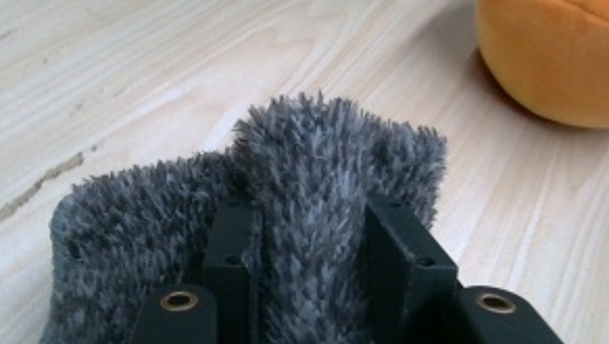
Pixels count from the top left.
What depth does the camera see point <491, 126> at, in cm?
Roughly 27 cm.

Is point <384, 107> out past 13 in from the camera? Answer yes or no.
No

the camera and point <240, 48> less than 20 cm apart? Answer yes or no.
No

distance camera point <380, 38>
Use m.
About 0.29 m from the camera.

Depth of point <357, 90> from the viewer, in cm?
Close to 26 cm.

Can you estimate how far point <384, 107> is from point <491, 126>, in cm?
It comes to 6 cm.

